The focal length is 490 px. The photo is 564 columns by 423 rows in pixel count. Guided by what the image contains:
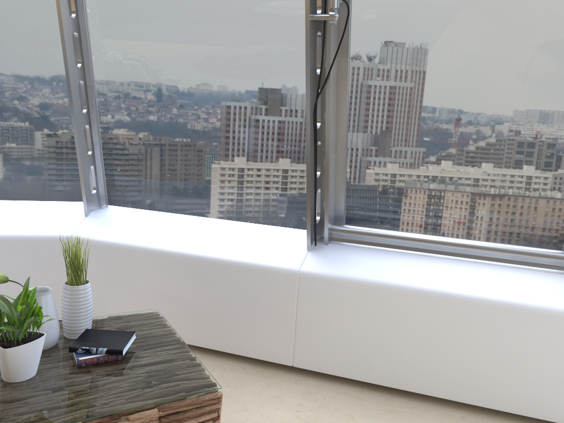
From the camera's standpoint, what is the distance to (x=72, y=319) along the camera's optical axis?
2.16 metres

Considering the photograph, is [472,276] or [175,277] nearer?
[472,276]

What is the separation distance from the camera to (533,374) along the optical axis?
7.94ft

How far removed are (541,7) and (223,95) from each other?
1747mm

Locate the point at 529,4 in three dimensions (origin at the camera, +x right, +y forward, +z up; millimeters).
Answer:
(1169, 2312, 979)

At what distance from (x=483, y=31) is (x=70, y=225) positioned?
2.75 metres

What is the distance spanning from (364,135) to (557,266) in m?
1.26

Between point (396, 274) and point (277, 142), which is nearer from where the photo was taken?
point (396, 274)

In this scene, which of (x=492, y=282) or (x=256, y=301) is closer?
(x=492, y=282)

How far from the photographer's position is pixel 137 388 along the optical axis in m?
1.83

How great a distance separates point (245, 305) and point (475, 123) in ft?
5.35

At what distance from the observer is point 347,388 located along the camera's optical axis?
2724 mm

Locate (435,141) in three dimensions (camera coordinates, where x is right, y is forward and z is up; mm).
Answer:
(853, 2716, 390)

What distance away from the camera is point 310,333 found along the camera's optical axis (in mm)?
2757

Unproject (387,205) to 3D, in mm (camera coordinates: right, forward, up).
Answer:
(641, 2966, 35)

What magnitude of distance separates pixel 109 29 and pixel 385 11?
67.3 inches

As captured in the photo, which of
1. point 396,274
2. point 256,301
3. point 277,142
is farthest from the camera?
point 277,142

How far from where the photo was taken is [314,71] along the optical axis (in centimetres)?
254

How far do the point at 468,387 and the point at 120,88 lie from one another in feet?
9.00

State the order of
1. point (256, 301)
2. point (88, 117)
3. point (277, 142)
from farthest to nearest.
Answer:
point (88, 117), point (277, 142), point (256, 301)

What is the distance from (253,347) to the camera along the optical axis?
2.88 metres

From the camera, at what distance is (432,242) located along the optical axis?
2794 millimetres

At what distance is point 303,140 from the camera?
2.96 meters
